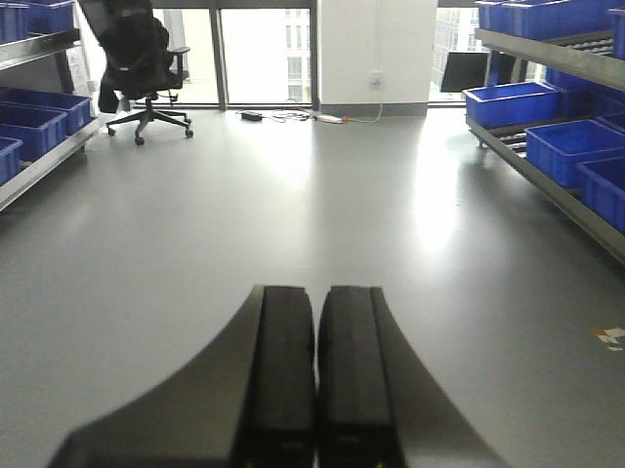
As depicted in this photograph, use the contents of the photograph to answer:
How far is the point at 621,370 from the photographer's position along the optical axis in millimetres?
1149

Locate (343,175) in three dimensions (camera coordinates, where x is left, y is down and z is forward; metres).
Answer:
(-0.234, -0.211, 2.665)

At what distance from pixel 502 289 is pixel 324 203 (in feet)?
3.493

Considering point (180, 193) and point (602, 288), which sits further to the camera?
point (180, 193)

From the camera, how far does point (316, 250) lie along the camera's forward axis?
2125mm

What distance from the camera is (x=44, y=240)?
6.677 feet

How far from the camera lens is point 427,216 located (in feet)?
6.904

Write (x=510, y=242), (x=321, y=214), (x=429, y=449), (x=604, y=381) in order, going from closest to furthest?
1. (x=429, y=449)
2. (x=604, y=381)
3. (x=510, y=242)
4. (x=321, y=214)

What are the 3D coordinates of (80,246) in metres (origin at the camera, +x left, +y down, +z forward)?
(0.892, 0.134, 1.974)

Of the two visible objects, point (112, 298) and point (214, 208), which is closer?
point (112, 298)

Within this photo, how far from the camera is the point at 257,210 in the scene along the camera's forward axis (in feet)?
7.585

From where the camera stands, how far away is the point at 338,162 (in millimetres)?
2772

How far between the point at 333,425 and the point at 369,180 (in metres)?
2.545

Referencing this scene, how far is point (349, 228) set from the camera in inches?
88.57

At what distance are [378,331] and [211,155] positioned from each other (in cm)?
291.2

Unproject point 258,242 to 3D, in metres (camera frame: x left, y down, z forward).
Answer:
(0.181, 0.124, 2.051)

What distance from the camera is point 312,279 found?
221.7 cm

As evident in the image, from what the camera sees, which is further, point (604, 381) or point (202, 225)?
point (202, 225)

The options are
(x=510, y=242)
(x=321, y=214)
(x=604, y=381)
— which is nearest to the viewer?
(x=604, y=381)

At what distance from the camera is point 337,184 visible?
2.601 metres

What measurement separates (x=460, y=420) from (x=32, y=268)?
200.4cm

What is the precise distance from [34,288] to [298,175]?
1.404 meters

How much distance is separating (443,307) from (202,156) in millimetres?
1831
